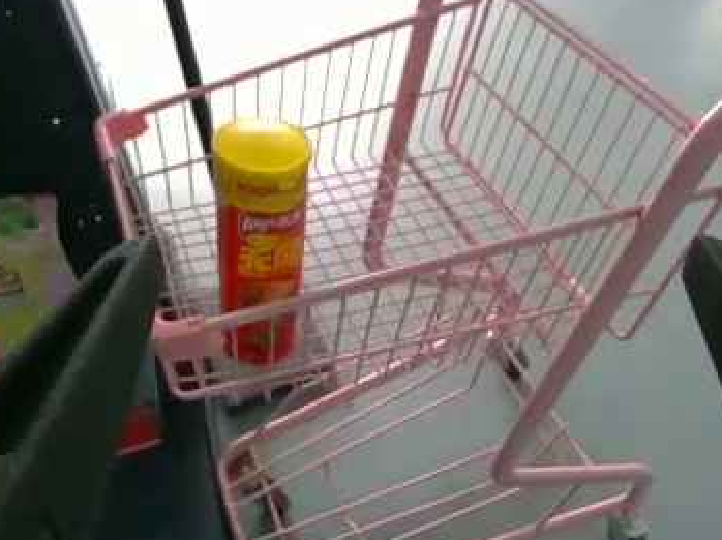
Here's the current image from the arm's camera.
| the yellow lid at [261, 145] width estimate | 7cm. |
